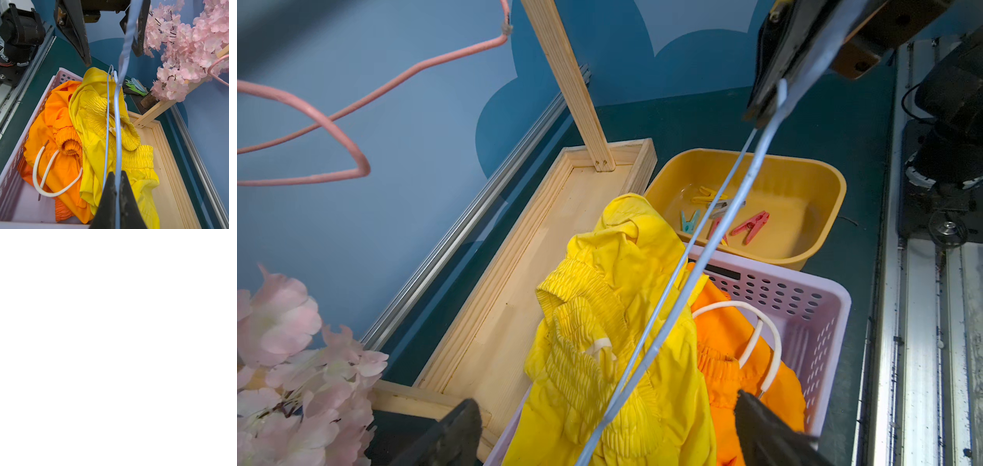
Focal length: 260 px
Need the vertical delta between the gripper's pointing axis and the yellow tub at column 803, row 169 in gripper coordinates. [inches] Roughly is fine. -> up: 1 inch
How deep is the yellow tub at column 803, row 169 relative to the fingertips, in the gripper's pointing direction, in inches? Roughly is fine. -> around 12 inches
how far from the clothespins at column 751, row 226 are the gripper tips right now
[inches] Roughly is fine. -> around 15 inches
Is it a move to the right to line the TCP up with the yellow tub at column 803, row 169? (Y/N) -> Y
